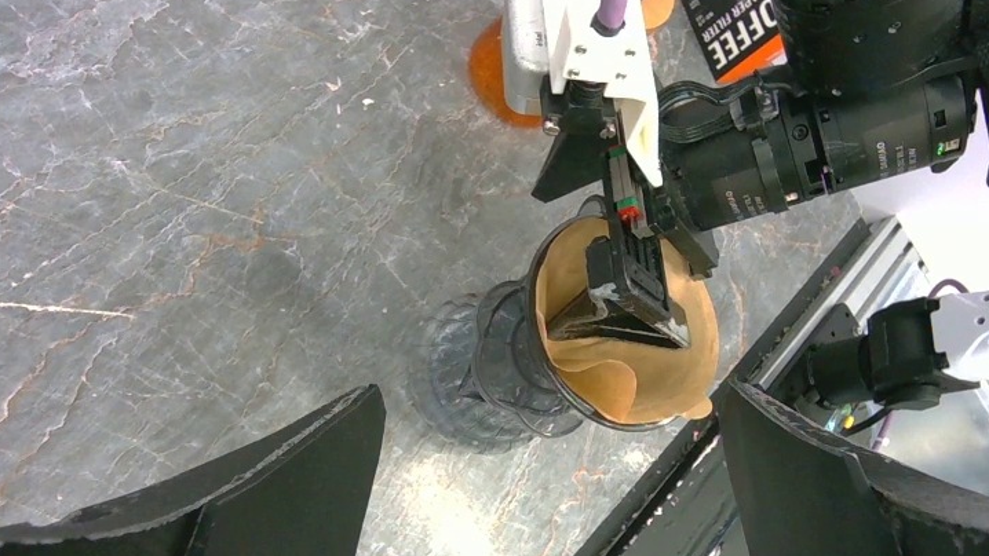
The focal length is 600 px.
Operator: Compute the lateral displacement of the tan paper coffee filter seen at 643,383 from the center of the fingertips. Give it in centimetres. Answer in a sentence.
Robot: The lateral move that lines the hand up with the tan paper coffee filter seen at 643,383 is 4.5 centimetres to the right.
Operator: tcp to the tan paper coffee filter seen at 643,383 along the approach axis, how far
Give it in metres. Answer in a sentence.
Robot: The forward distance from the fingertips along the tool axis to the tan paper coffee filter seen at 643,383 is 0.085 metres.
